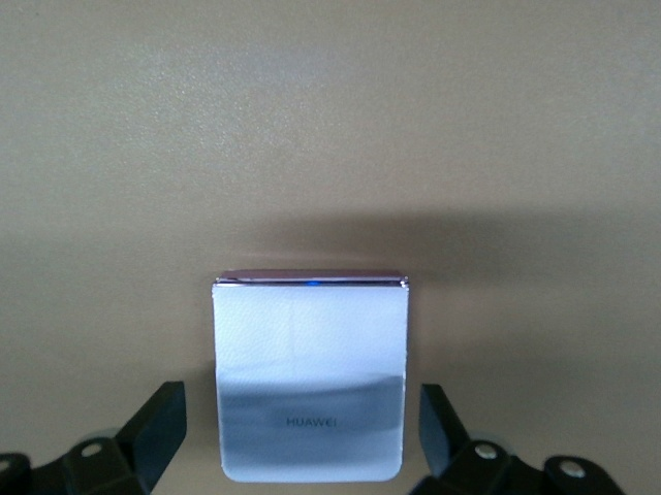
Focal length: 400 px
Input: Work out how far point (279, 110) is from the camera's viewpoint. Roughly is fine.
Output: 6 inches.
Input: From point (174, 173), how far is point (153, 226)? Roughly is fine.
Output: 1 inch.
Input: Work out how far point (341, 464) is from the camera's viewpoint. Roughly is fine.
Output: 6 inches.
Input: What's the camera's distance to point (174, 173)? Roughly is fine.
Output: 6 inches.
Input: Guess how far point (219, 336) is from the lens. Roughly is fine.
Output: 6 inches.
